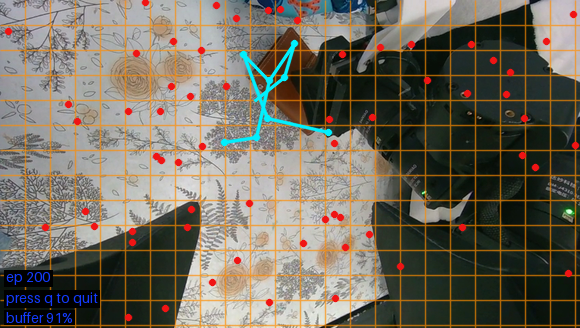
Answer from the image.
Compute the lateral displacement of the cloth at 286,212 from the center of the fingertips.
Left 0.2 inches
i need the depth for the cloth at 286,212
Approximately 14.9 inches
